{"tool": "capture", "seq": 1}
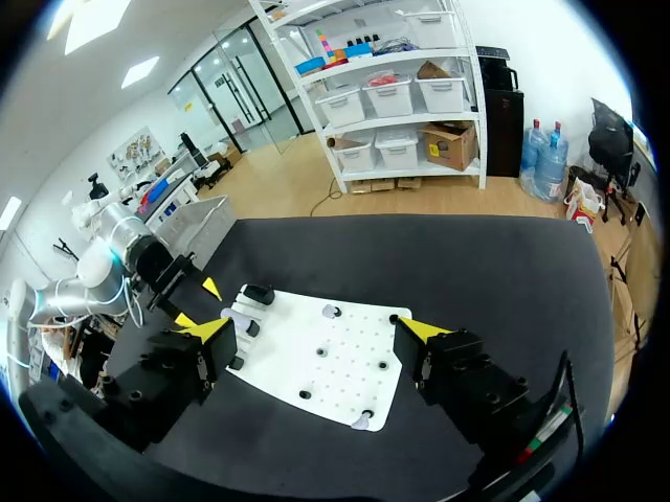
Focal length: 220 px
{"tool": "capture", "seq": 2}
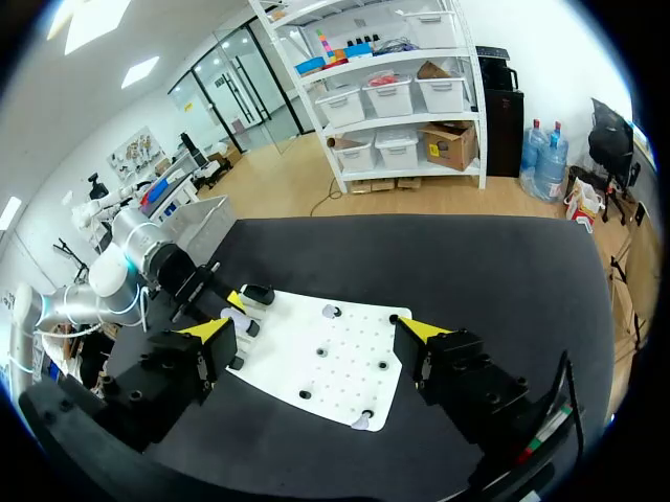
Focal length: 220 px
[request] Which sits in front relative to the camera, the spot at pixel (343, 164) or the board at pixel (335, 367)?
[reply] The board at pixel (335, 367)
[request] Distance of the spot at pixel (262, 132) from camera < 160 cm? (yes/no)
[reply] No
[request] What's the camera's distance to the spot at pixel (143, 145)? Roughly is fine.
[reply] About 300 cm
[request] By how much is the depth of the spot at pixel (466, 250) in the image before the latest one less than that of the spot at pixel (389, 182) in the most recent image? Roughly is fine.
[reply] 136 cm
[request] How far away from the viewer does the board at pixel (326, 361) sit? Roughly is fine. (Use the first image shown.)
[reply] About 25 cm
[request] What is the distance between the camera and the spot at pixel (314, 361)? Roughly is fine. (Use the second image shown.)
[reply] About 26 cm
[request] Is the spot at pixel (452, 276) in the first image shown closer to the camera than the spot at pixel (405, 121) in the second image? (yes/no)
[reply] Yes
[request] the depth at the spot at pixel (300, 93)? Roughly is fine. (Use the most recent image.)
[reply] About 125 cm
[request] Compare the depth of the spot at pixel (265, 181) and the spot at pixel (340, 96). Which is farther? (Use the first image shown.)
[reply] The spot at pixel (265, 181)
